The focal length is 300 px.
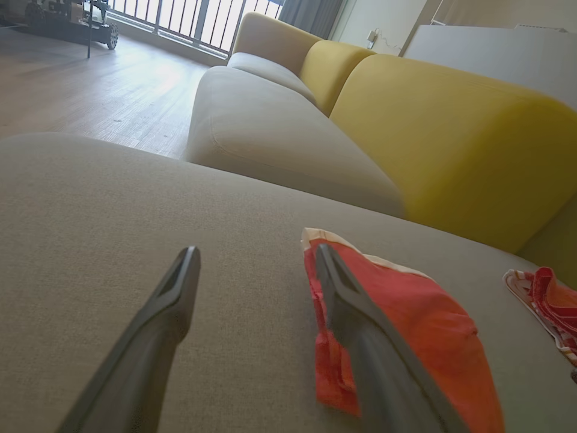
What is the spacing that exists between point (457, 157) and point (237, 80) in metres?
0.794

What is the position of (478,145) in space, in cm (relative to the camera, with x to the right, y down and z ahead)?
(43.9, -16.6, 72.0)

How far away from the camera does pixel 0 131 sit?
2.672 feet

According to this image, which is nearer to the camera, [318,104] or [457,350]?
[457,350]

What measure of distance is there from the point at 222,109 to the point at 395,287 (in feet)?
2.240

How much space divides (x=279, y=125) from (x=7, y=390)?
0.752 metres

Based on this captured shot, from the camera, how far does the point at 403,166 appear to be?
91.4cm

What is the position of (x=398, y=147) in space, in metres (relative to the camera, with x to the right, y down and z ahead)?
(0.345, -0.220, 0.965)

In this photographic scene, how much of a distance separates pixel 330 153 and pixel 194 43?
282.1 centimetres

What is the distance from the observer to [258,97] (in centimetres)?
97.6

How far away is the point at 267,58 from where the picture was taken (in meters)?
2.272

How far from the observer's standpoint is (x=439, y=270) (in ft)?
1.365

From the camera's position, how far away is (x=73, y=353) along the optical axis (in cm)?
16.4

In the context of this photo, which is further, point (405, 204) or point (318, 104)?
point (318, 104)

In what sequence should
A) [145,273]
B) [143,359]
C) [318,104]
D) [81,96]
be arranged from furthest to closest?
[318,104]
[81,96]
[145,273]
[143,359]

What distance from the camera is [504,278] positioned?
0.468 meters

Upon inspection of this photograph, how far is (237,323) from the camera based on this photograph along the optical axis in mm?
224
